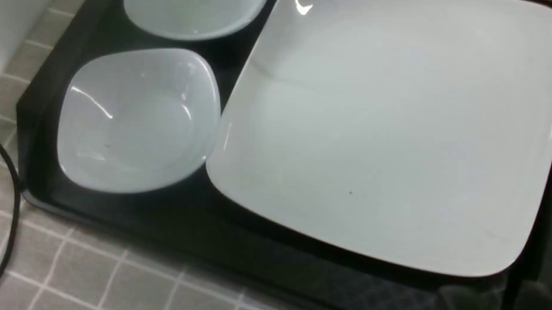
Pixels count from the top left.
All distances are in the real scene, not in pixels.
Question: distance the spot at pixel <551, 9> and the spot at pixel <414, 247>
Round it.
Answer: about 22 centimetres

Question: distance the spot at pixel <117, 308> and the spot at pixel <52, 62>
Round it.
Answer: about 21 centimetres

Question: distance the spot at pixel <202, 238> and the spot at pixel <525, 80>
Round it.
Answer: about 27 centimetres

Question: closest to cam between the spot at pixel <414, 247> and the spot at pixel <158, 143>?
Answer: the spot at pixel <414, 247>

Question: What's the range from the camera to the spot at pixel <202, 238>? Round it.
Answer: about 40 centimetres

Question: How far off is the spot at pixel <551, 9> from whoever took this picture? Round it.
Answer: about 41 centimetres

